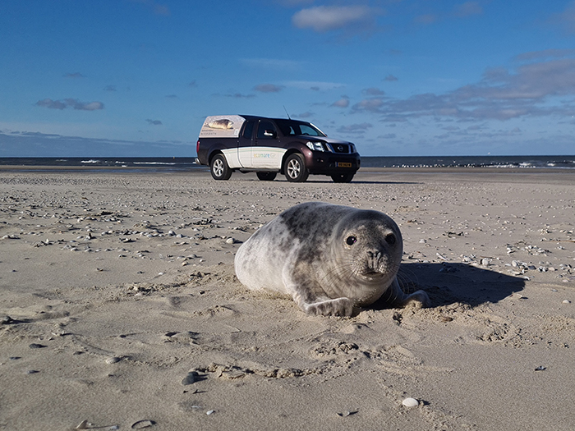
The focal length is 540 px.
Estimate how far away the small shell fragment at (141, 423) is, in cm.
202.1
